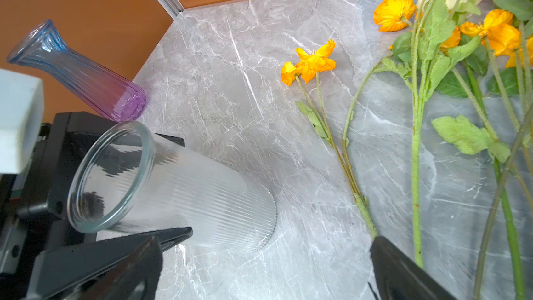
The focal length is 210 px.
How far must you still advance to be level with the leaf @ (x=509, y=73), in millimeters? Roughly is fine. Just the number.
Answer:
174
Should the jaws be shifted right to match up with the leaf @ (x=509, y=73)?
Answer:
Yep.
Measure how far the leaf @ (x=509, y=73) sits above or below the gripper's centerline in the wrist view. Measure in millimeters. Roughly is fine. Just the number. Count up as positive.
Answer:
+29
